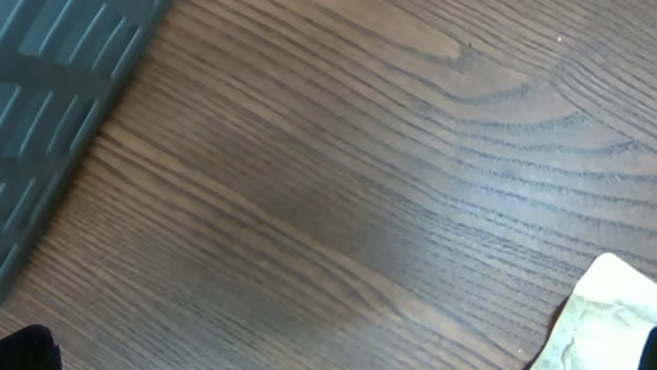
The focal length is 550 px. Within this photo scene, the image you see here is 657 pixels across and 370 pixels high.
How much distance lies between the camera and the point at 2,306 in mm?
291

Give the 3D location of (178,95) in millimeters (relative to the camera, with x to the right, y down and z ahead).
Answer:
(-77, -46, 283)

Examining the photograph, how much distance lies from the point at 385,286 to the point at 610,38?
171 millimetres

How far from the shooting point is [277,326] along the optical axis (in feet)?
0.935

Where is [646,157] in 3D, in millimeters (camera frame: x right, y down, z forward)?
(162, -14, 274)

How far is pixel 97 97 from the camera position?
9.24 inches

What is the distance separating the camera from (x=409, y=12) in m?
0.277

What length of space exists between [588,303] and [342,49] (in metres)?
0.179

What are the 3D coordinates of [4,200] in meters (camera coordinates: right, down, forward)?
(-0.119, 0.006, 0.204)

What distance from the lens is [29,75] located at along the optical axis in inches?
6.79

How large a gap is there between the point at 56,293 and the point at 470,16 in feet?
0.845

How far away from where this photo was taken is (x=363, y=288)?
11.12 inches

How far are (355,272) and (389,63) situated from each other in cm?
10.8

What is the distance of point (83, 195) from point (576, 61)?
26.3 centimetres

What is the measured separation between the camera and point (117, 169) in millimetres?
286

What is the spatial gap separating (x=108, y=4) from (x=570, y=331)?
0.253 m

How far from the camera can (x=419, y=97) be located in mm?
278

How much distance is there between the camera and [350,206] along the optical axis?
281mm
